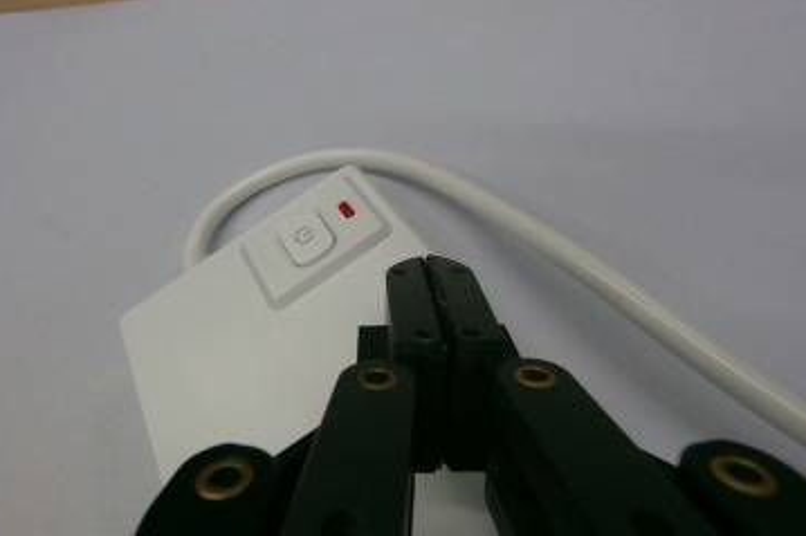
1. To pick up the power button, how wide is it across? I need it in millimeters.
Roughly 13 millimetres
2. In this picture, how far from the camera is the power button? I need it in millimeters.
Roughly 136 millimetres
